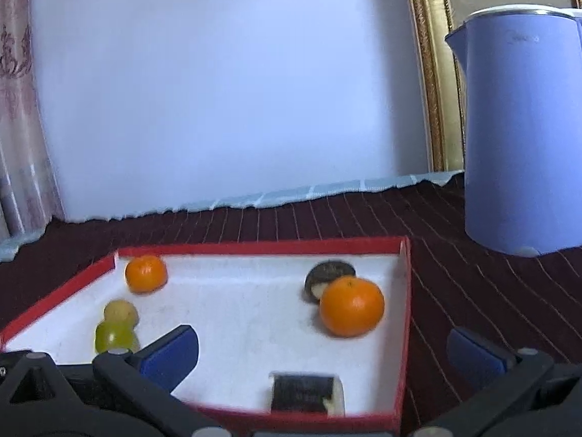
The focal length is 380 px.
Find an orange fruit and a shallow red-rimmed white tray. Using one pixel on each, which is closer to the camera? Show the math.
Orange fruit: pixel (351, 307), depth: about 23.6 cm
Shallow red-rimmed white tray: pixel (238, 295), depth: about 32.2 cm
Depths: 23.6 < 32.2
Answer: orange fruit
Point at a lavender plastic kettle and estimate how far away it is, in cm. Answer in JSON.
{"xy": [540, 171], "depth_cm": 29.0}
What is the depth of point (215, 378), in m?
0.222
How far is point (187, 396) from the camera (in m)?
0.206
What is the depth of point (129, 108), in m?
0.934
